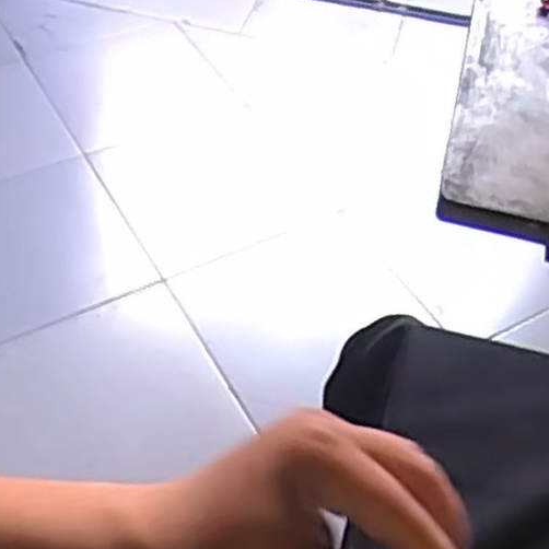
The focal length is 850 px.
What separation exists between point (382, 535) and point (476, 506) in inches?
3.24

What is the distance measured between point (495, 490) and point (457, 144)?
0.209 meters

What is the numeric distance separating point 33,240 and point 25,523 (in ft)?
4.790

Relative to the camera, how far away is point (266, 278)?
5.412 feet

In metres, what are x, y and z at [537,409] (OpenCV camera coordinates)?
(0.112, 0.057, 0.368)

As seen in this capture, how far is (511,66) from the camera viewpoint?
0.531 metres

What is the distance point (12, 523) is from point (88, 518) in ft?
0.077

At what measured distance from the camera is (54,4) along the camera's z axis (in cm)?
214.5

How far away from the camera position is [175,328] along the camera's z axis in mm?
1563

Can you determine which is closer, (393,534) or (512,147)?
(393,534)

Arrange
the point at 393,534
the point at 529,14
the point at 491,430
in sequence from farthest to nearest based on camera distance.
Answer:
1. the point at 529,14
2. the point at 491,430
3. the point at 393,534

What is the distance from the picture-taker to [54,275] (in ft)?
5.269

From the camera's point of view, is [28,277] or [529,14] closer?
[529,14]

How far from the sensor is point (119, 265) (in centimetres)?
161.4

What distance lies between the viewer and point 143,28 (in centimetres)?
213.9

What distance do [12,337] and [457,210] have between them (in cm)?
123.3

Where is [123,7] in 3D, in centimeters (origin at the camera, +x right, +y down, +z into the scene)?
(-40.6, -71.6, 222.3)

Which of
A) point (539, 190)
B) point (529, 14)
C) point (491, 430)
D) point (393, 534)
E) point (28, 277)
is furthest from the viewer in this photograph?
point (28, 277)

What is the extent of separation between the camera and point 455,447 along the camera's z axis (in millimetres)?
349

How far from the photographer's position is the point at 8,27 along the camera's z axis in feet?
6.848

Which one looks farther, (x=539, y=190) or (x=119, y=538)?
(x=539, y=190)

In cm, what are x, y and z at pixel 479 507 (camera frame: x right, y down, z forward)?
(7.8, 8.8, 33.3)

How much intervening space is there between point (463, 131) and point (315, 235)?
1.276 metres
